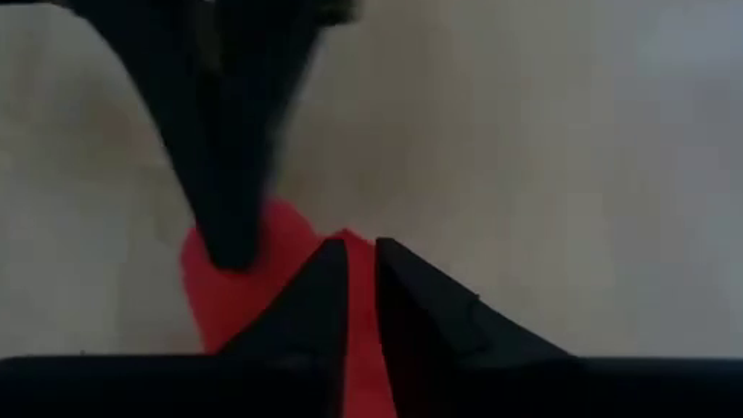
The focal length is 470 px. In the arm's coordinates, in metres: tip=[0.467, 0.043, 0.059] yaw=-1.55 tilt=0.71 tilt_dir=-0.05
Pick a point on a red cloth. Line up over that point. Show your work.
Red cloth: pixel (230, 293)
Going straight down, the gripper lands at: (336, 288)
Error right in the picture: about -0.033 m
Error up in the picture: about -0.004 m
Picture right, in the arm's axes = (cos(yaw), sin(yaw)) = (cos(-1.55), sin(-1.55)) = (0.021, -1.000)
Picture up, in the arm's axes = (-sin(yaw), cos(yaw)) = (1.000, 0.021)
Move = error right * picture right + error up * picture up = -0.033 * (0.021, -1.000) + (-0.004) * (1.000, 0.021) = (-0.005, 0.033) m
New position = tip + move = (0.467, 0.043) + (-0.005, 0.033) = (0.462, 0.076) m
Length of the move = sqrt((-0.005)^2 + 0.033^2) = 0.033 m
Lined up before moving (within 0.02 m)? 0.033 >= 0.02, so no
